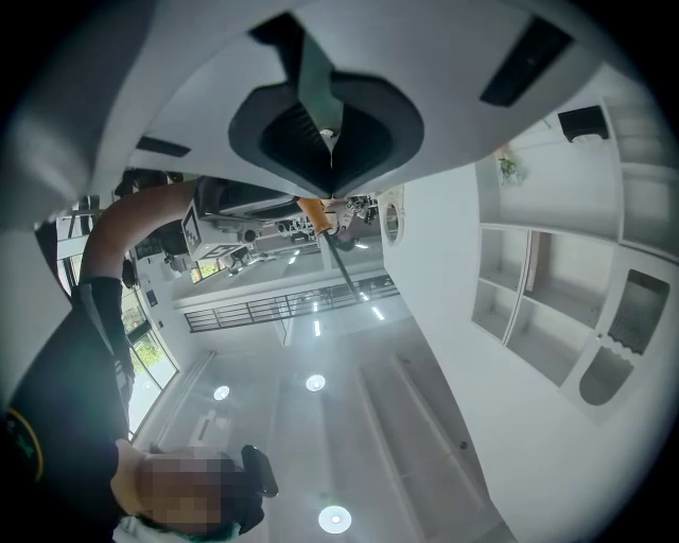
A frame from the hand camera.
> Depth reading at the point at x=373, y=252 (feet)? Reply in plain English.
In camera coordinates, the point at x=373, y=252 has a depth of 17 ft.
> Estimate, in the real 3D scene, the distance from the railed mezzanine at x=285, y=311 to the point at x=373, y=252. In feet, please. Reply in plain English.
The segment joining the railed mezzanine at x=285, y=311 and the point at x=373, y=252 has a length of 11 ft.
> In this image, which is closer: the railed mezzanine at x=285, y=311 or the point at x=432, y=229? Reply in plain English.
Out of the railed mezzanine at x=285, y=311 and the point at x=432, y=229, closest to the camera is the point at x=432, y=229.
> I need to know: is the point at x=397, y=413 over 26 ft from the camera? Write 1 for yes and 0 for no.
0
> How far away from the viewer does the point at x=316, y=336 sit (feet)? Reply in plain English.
Looking through the camera, the point at x=316, y=336 is about 18 ft away.
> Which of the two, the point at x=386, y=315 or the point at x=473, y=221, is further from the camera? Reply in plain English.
As for the point at x=386, y=315 and the point at x=473, y=221, the farther away is the point at x=386, y=315.
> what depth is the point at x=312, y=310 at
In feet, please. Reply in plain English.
From the lens, the point at x=312, y=310 is about 17 ft away.
